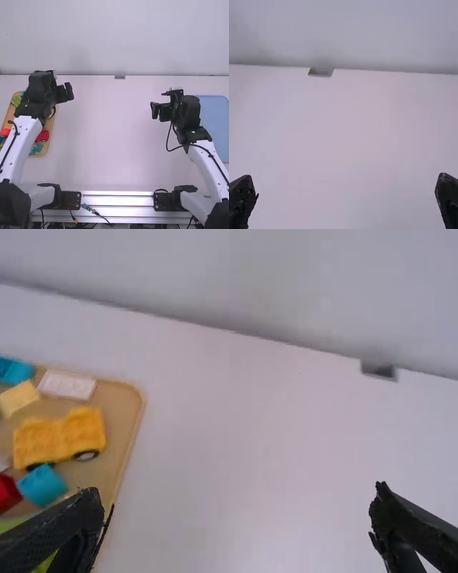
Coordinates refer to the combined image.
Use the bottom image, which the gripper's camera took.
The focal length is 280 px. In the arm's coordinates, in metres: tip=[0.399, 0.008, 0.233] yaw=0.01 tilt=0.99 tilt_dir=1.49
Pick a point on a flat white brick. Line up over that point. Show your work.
Flat white brick: pixel (66, 384)
Where the gripper would land: (203, 548)
Error right in the picture ≈ -0.190 m
Error up in the picture ≈ 0.187 m
Picture right, in the arm's axes = (cos(yaw), sin(yaw)) = (cos(0.01), sin(0.01)) = (1.000, 0.010)
Picture up, in the arm's axes = (-sin(yaw), cos(yaw)) = (-0.010, 1.000)
Move = error right × picture right + error up × picture up = -0.190 × (1.000, 0.010) + 0.187 × (-0.010, 1.000) = (-0.192, 0.185) m
New position = tip + move = (0.399, 0.008) + (-0.192, 0.185) = (0.207, 0.193) m
Distance to move = √((-0.192)² + 0.185²) = 0.267 m
Lined up to begin with (within 0.02 m)? 0.267 ≥ 0.02, so no
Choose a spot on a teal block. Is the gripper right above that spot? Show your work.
Teal block: pixel (43, 485)
Where the gripper would land: (203, 548)
Error right in the picture ≈ -0.172 m
Error up in the picture ≈ 0.056 m
Picture right, in the arm's axes = (cos(yaw), sin(yaw)) = (cos(0.01), sin(0.01)) = (1.000, 0.010)
Picture up, in the arm's axes = (-sin(yaw), cos(yaw)) = (-0.010, 1.000)
Move = error right × picture right + error up × picture up = -0.172 × (1.000, 0.010) + 0.056 × (-0.010, 1.000) = (-0.173, 0.054) m
New position = tip + move = (0.399, 0.008) + (-0.173, 0.054) = (0.226, 0.062) m
Distance to move = √((-0.173)² + 0.054²) = 0.181 m
Lined up (within 0.02 m)? 0.181 ≥ 0.02, so no
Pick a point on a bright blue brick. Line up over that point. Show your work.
Bright blue brick: pixel (14, 371)
Where the gripper would land: (203, 548)
Error right in the picture ≈ -0.251 m
Error up in the picture ≈ 0.194 m
Picture right, in the arm's axes = (cos(yaw), sin(yaw)) = (cos(0.01), sin(0.01)) = (1.000, 0.010)
Picture up, in the arm's axes = (-sin(yaw), cos(yaw)) = (-0.010, 1.000)
Move = error right × picture right + error up × picture up = -0.251 × (1.000, 0.010) + 0.194 × (-0.010, 1.000) = (-0.253, 0.191) m
New position = tip + move = (0.399, 0.008) + (-0.253, 0.191) = (0.146, 0.199) m
Distance to move = √((-0.253)² + 0.191²) = 0.317 m
Lined up to begin with (within 0.02 m)? 0.317 ≥ 0.02, so no
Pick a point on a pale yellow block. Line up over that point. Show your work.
Pale yellow block: pixel (17, 399)
Where the gripper would land: (203, 548)
Error right in the picture ≈ -0.233 m
Error up in the picture ≈ 0.155 m
Picture right, in the arm's axes = (cos(yaw), sin(yaw)) = (cos(0.01), sin(0.01)) = (1.000, 0.010)
Picture up, in the arm's axes = (-sin(yaw), cos(yaw)) = (-0.010, 1.000)
Move = error right × picture right + error up × picture up = -0.233 × (1.000, 0.010) + 0.155 × (-0.010, 1.000) = (-0.235, 0.153) m
New position = tip + move = (0.399, 0.008) + (-0.235, 0.153) = (0.164, 0.161) m
Distance to move = √((-0.235)² + 0.153²) = 0.280 m
Lined up to begin with (within 0.02 m)? 0.280 ≥ 0.02, so no
